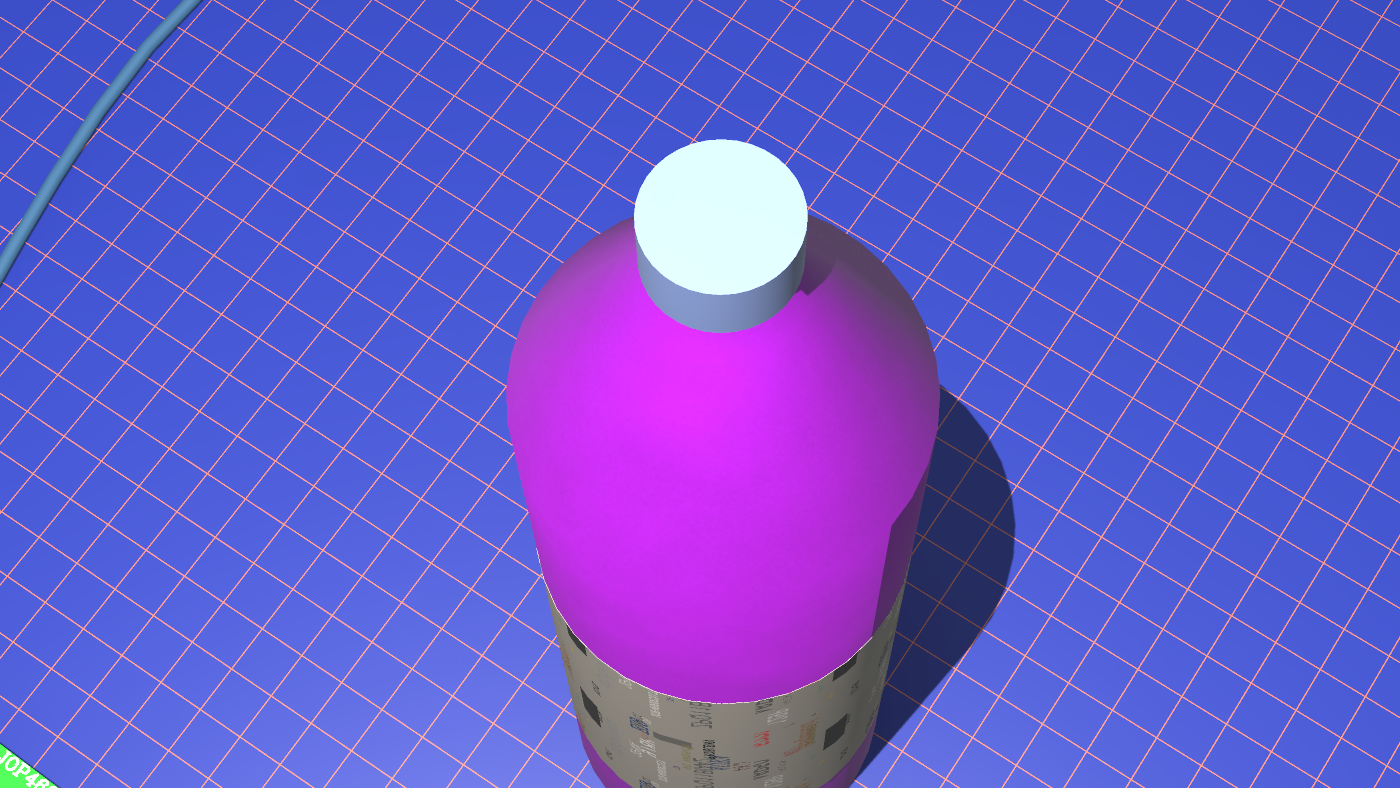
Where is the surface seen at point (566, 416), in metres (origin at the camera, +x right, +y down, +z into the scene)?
(-0.026, 0.004, 0.463)

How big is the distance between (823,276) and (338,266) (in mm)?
341

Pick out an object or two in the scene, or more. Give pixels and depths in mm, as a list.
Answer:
- bottle (724, 477): 450 mm

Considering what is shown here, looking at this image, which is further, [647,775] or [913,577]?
[913,577]

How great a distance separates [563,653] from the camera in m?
0.598

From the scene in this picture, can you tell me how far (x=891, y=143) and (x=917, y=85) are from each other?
0.023m

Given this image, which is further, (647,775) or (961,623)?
(961,623)

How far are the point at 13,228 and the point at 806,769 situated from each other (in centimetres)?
32.1

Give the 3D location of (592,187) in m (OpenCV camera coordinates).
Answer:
(-0.034, -0.066, 0.767)

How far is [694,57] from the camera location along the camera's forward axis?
785 millimetres

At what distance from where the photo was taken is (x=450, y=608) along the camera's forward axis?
713 mm

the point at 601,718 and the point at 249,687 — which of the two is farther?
the point at 249,687

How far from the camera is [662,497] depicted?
0.456 metres

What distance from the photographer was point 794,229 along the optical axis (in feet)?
1.357

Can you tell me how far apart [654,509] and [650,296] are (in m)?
0.051

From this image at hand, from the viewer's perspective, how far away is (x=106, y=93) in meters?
0.777

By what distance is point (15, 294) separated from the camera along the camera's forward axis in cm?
75.5

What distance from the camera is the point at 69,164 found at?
0.769 metres
